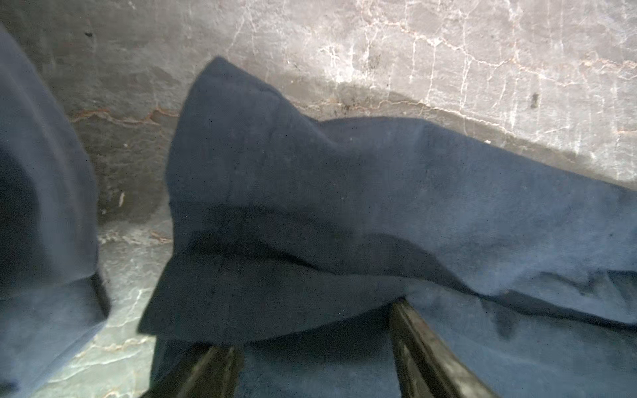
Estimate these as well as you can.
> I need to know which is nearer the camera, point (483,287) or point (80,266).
Point (80,266).
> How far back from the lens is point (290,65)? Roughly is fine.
11 cm.
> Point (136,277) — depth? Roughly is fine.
9 cm.
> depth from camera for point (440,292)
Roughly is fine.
10 cm.
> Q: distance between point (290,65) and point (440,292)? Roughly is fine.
12 cm.
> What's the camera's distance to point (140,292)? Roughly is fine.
9 cm.
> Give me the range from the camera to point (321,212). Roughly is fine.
10 cm.
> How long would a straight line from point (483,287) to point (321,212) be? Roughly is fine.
9 cm.
